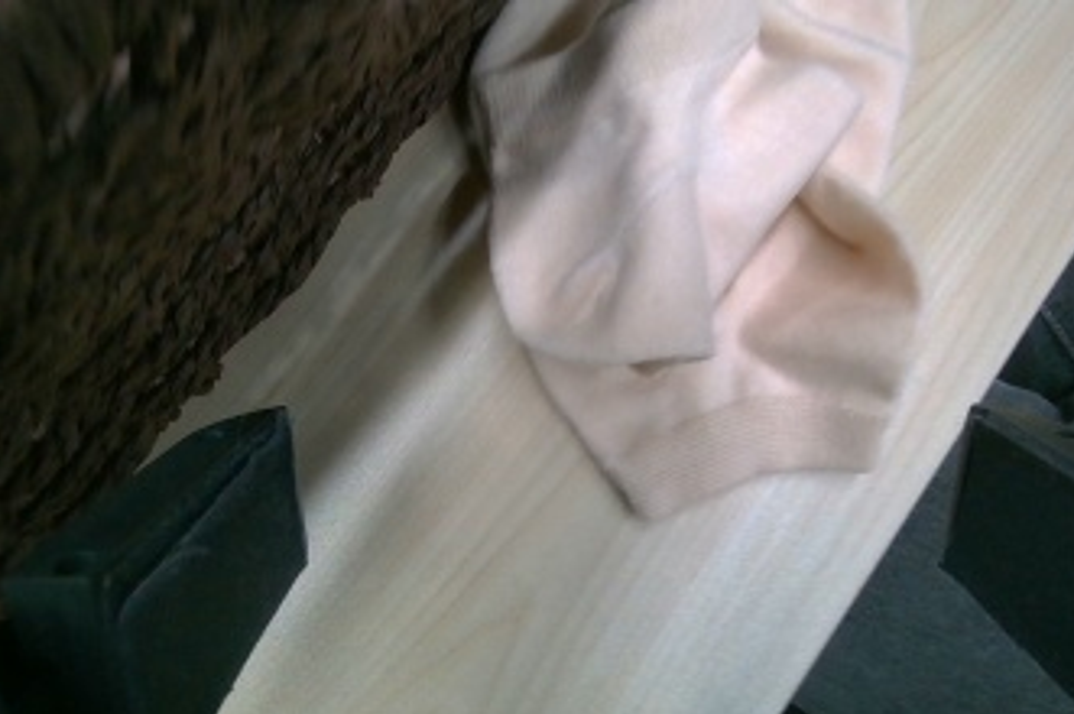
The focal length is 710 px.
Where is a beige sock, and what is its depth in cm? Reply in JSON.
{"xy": [705, 267], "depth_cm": 13.9}
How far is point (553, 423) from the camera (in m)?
0.167
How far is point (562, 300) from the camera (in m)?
0.145
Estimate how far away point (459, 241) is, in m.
0.164
